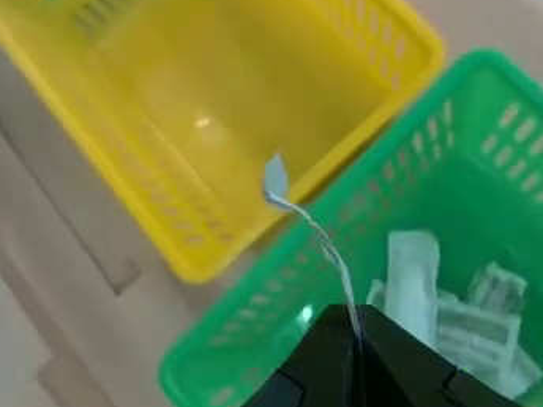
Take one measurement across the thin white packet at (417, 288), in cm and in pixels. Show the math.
Real size ~ 1.9 cm
Edges: (388, 287), (436, 289)
Apparent size = sqrt((436 - 388)**2 + (289 - 287)**2) = 48 px
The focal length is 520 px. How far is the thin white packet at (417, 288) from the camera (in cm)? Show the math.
Depth = focal length * real size / apparent size = 520 * 1.9 / 48 = 20.6 cm
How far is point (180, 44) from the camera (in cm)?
23.7
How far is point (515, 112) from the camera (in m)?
0.16
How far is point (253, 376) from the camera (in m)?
0.20
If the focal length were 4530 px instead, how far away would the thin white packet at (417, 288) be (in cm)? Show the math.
Depth = focal length * real size / apparent size = 4530 * 1.9 / 48 = 179.3 cm
